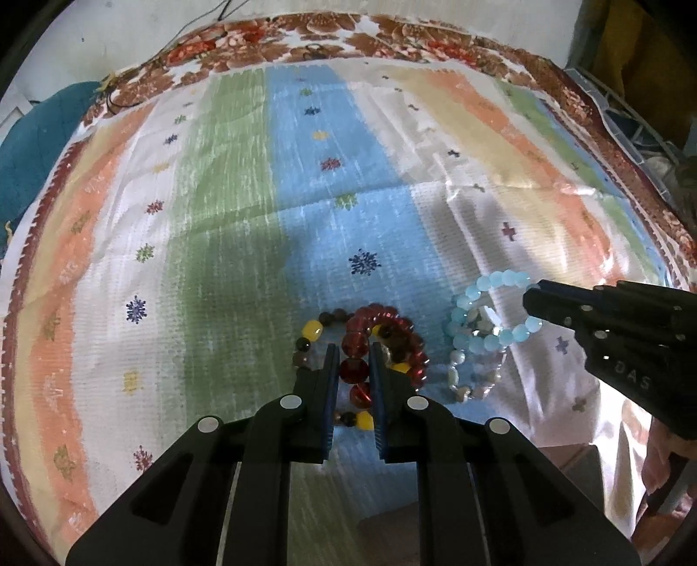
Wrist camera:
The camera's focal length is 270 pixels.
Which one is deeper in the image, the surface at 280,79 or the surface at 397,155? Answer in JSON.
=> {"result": "surface at 280,79"}
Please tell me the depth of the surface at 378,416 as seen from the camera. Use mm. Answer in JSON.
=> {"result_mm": 75}
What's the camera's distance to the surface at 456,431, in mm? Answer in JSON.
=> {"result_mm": 61}
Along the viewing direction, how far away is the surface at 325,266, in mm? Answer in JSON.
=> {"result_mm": 196}
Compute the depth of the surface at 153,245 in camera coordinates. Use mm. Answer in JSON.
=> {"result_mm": 190}
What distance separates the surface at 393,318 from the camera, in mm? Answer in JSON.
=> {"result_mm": 156}
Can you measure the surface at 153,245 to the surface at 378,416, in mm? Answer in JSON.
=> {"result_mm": 233}
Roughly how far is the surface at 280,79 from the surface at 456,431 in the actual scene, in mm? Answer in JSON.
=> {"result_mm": 491}
